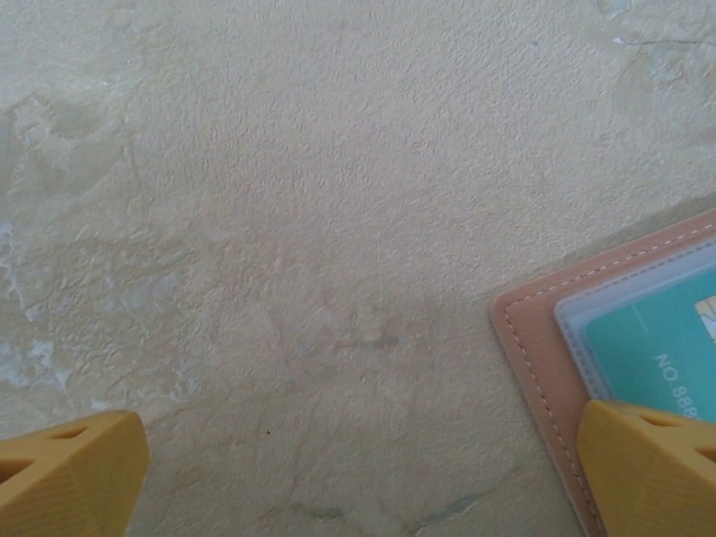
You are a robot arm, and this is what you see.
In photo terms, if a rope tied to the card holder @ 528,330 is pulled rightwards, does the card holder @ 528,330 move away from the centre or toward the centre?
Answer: away from the centre
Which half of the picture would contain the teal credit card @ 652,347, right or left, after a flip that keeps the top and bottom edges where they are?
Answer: left
